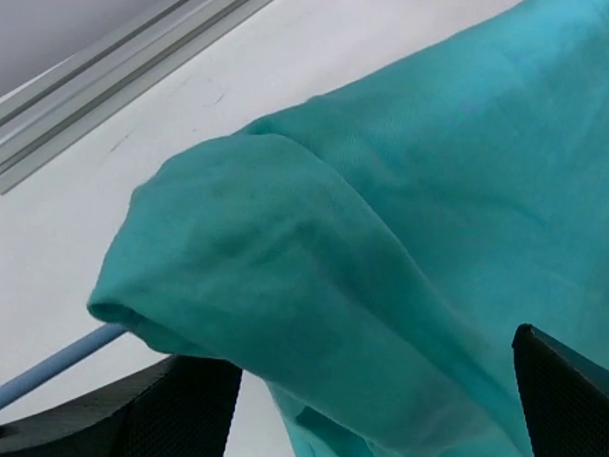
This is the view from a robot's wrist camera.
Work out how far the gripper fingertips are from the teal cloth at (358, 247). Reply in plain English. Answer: The teal cloth at (358, 247) sits 3.1 centimetres from the gripper's fingertips.
